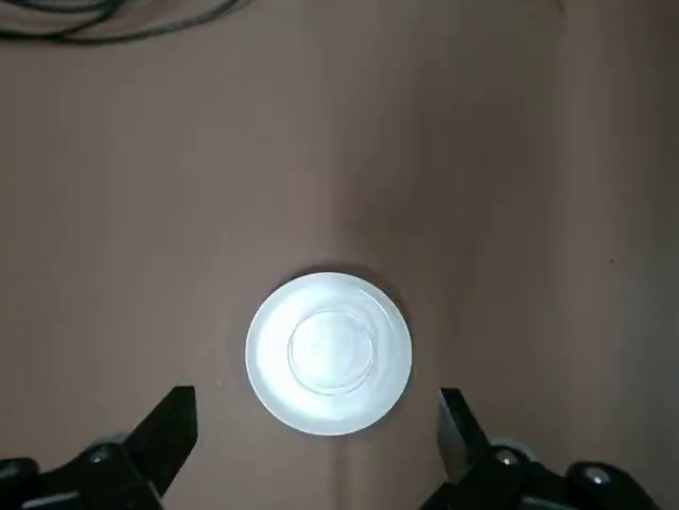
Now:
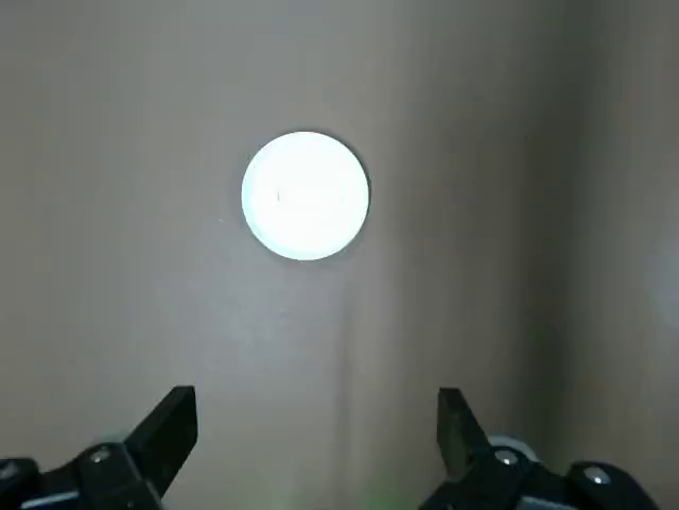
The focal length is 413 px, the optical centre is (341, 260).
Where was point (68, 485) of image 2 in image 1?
on the gripper
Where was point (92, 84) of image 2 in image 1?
[52, 221]
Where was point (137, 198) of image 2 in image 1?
[111, 359]
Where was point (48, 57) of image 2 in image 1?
out of view
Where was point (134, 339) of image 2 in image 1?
out of view
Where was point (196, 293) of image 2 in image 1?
[191, 477]
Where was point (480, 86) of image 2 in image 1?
[547, 200]
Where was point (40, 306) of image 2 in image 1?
out of view
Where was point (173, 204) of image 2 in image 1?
[158, 365]
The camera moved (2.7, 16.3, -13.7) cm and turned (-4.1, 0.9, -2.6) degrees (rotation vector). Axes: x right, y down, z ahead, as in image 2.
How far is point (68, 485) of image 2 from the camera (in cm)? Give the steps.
Same point in image 1: it moves with the camera, so can't triangulate
Depth by eye ≈ 9.2 cm
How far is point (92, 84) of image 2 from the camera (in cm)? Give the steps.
Same point in image 1: (52, 221)
Lens distortion: small
Corrected for the turn = (52, 221) rotated by (4.1, -0.9, 2.6) degrees = (42, 177)
Shift in y = 177 − 84 = 93 px
Pixels from centre = 177 − 260 = -83 px
Depth = (focal length × move down − pixels from centre × move ahead) ÷ shift = (413 × 16.3 − (-83) × (-13.7)) ÷ 93 = (6731.9 − 1137.1) ÷ 93 = 5594.8 ÷ 93 = 60.2 cm
